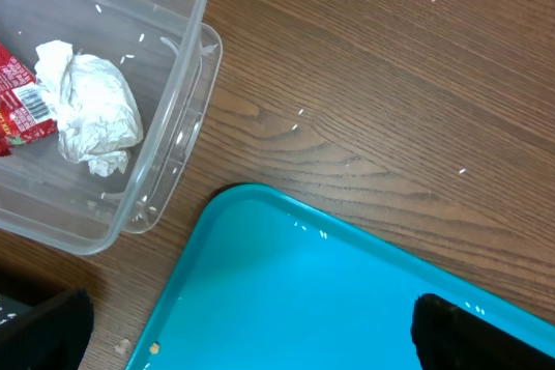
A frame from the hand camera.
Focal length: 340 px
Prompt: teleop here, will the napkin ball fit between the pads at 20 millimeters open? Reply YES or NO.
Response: NO.

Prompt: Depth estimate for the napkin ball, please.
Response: Approx. 252 millimeters.

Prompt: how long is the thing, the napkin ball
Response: Approx. 103 millimeters.

